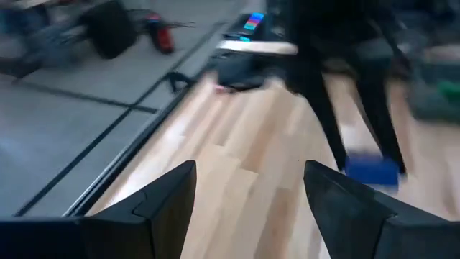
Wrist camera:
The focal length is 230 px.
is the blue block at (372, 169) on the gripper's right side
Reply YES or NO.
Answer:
YES.
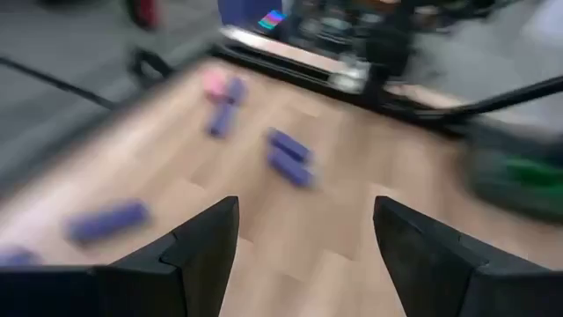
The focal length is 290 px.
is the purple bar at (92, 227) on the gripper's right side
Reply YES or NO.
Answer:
NO.
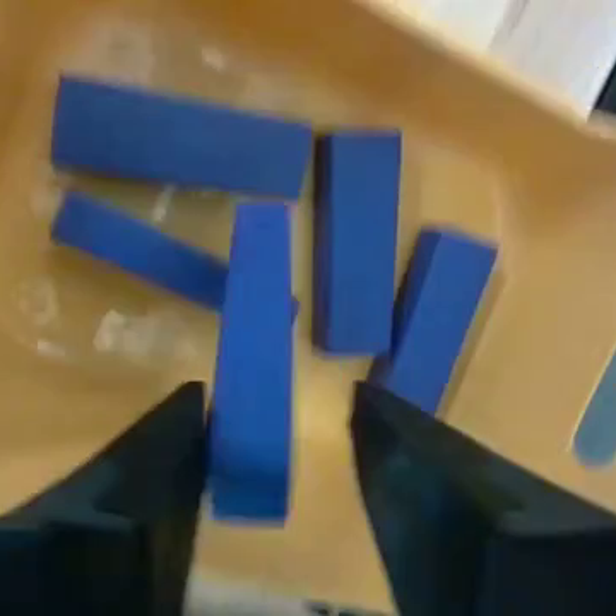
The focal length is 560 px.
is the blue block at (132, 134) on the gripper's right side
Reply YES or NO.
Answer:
NO.
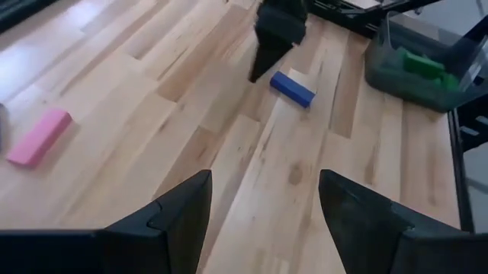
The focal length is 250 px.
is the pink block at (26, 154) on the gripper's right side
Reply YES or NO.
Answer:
NO.
